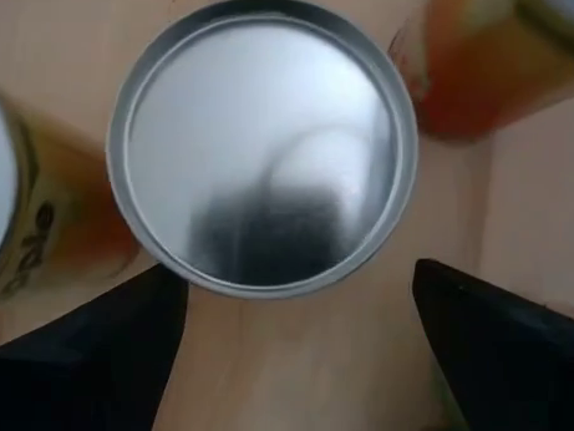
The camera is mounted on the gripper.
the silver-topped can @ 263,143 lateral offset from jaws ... 1.2 cm to the left
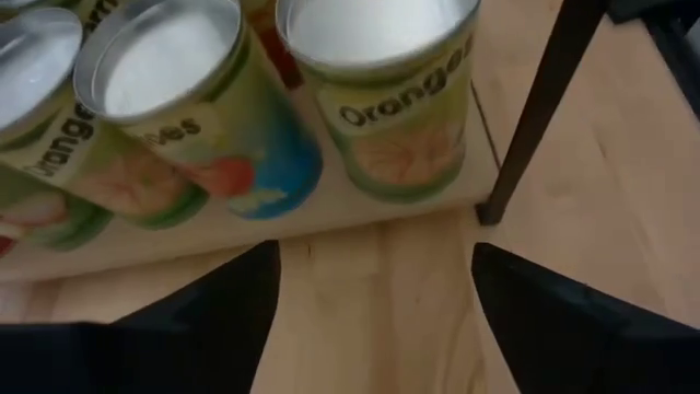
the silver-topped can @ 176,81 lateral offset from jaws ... 7.4 cm to the left
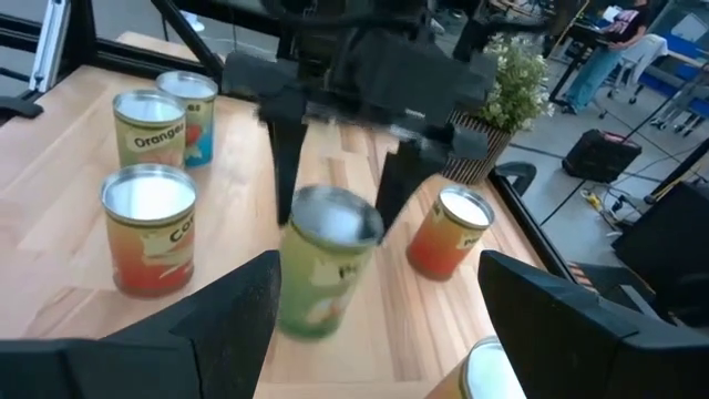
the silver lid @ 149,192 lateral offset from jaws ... 17.0 cm to the left
